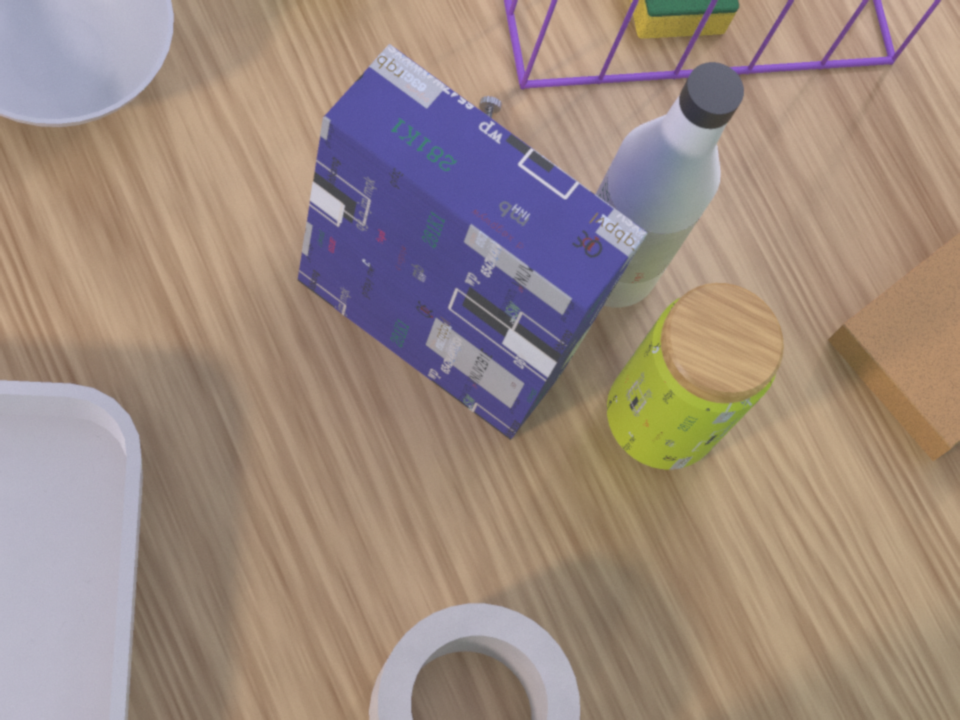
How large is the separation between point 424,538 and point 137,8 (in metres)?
0.379

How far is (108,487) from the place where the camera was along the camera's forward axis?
0.998 metres

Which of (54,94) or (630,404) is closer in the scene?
(630,404)

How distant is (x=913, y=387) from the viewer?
3.521ft

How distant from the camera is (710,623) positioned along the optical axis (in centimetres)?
103.1

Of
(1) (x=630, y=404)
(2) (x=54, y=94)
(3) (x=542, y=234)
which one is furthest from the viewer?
(2) (x=54, y=94)

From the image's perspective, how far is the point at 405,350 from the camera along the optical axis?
1042mm

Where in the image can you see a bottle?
(670,174)

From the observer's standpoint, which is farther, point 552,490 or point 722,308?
point 552,490

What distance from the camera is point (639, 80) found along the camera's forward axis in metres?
1.147

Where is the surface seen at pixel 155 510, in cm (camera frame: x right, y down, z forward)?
(-18.8, 8.7, 100.1)

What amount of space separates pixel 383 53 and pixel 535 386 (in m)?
0.205

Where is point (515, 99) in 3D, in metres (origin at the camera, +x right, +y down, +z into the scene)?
(0.023, -0.170, 1.131)

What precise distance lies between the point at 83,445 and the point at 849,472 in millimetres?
467

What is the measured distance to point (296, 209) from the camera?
108.0cm

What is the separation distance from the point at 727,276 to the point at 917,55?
0.226 m

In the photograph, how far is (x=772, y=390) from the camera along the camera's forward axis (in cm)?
108.9

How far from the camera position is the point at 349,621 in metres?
0.997
